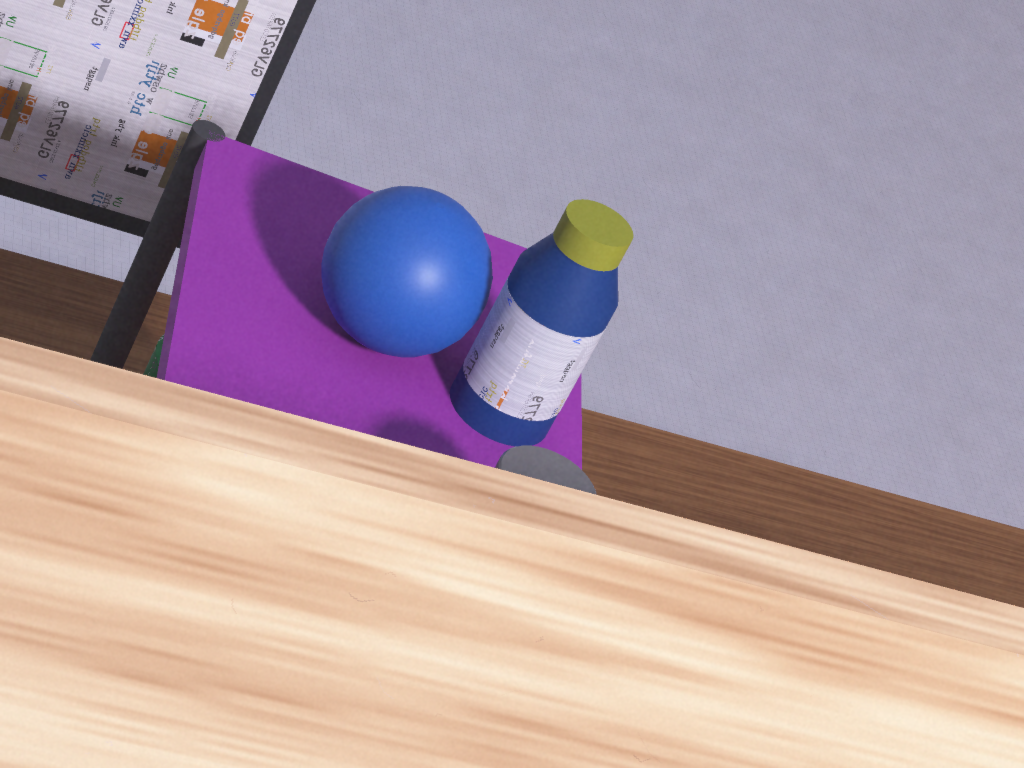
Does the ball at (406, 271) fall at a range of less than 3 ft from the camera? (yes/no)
No
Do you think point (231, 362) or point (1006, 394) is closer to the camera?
point (231, 362)
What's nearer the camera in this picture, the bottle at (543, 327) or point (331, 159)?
bottle at (543, 327)
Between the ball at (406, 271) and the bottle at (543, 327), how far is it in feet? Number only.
0.2
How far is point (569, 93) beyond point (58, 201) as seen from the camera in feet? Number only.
6.4
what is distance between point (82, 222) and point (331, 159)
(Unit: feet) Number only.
1.2
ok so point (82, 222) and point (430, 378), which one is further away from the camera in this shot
point (82, 222)
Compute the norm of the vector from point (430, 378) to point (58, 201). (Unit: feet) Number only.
1.3
